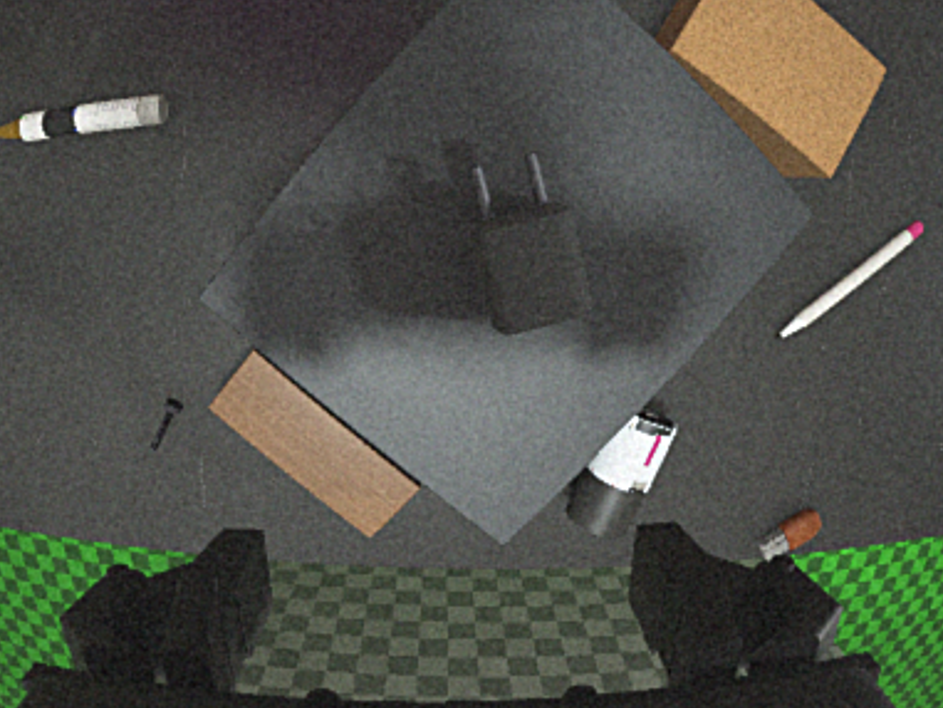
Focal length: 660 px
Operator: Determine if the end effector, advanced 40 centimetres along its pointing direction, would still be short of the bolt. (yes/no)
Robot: No.
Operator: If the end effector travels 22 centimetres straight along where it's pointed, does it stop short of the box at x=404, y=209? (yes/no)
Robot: No.
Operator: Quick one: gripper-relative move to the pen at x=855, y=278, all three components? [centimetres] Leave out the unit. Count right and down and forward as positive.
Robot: [+21.1, -4.4, +18.1]
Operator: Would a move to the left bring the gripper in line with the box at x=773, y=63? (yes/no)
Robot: No.
